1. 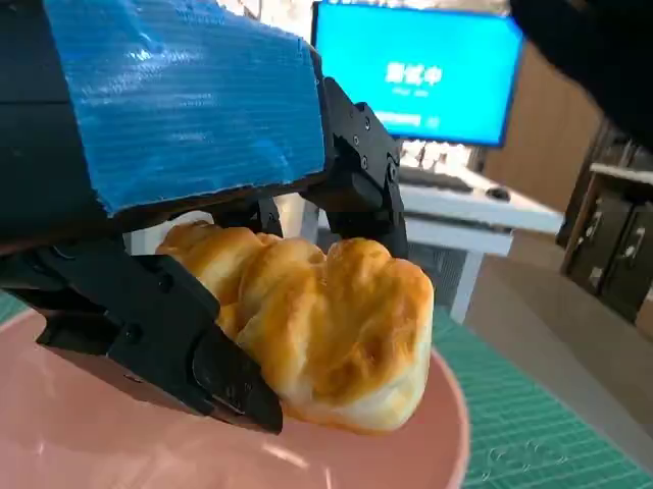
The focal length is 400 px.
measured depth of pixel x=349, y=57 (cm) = 110.4
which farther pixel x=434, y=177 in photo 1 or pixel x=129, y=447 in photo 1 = pixel x=434, y=177 in photo 1
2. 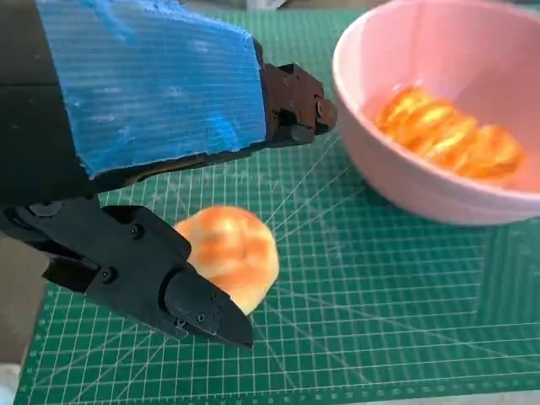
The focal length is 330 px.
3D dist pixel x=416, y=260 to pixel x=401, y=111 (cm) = 11.4
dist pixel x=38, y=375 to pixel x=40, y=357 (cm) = 1.0
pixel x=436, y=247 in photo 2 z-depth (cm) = 24.4
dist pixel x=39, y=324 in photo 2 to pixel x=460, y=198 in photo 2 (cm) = 26.7
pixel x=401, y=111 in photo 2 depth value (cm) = 25.7
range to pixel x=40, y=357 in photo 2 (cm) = 20.2
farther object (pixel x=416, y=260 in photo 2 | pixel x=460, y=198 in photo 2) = pixel x=416, y=260 in photo 2
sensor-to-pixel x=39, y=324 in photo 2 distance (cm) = 21.2
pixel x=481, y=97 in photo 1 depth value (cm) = 108.7
